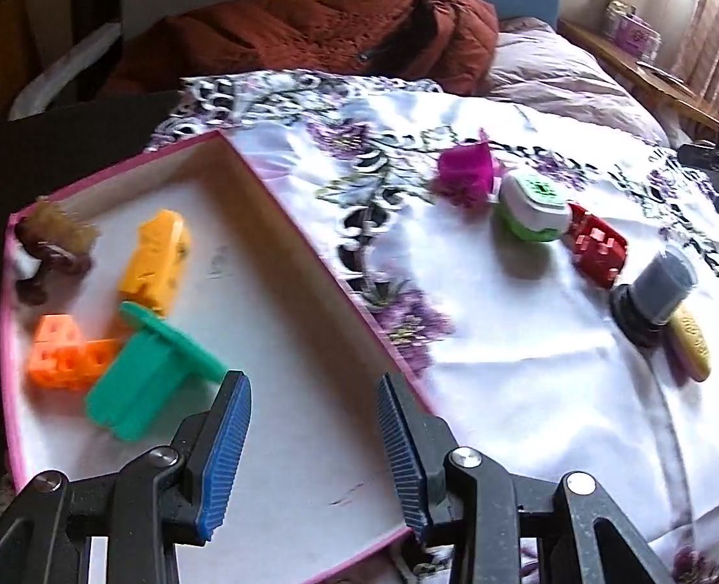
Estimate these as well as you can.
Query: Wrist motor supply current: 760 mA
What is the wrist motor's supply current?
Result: 760 mA
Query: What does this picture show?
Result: A robot gripper is over a shallow pink-edged box holding a few colourful objects, beside more small objects on a white floral cloth.
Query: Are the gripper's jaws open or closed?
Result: The jaws are open.
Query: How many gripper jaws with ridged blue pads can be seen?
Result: There are two gripper jaws with ridged blue pads.
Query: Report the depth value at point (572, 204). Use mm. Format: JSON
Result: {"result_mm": 307}
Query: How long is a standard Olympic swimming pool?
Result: 50 metres
